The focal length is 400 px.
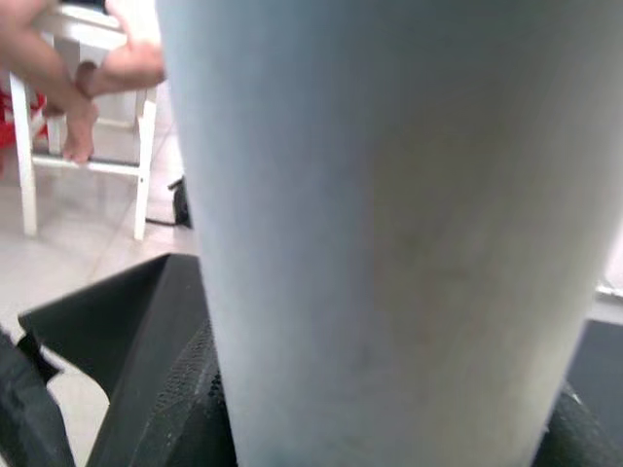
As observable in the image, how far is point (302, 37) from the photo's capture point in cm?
3.9

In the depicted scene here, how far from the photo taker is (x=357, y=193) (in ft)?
0.145

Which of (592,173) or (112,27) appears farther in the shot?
(112,27)

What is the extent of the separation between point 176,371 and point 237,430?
0.014m

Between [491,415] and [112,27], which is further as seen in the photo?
[112,27]

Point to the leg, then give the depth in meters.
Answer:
(390, 224), 0.045 meters

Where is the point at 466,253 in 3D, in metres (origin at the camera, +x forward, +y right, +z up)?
(0.046, 0.018, -0.003)

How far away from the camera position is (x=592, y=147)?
0.044 m

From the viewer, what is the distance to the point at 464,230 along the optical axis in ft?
0.148

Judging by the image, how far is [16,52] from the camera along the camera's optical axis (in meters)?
0.873

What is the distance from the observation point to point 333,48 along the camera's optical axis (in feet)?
0.128

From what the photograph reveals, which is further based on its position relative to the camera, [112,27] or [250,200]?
[112,27]

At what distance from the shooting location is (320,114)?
42 mm

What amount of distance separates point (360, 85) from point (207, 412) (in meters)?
0.052

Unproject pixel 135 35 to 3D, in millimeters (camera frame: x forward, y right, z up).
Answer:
(894, -412, 444)

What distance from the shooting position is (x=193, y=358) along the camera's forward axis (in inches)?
2.63
